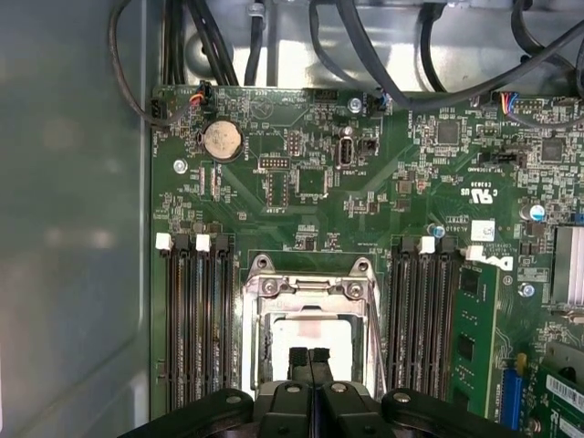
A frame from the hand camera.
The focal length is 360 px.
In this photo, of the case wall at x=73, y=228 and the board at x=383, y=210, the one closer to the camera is the case wall.
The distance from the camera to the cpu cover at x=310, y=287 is 19.8 cm.
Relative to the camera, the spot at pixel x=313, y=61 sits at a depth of 20.9 cm.
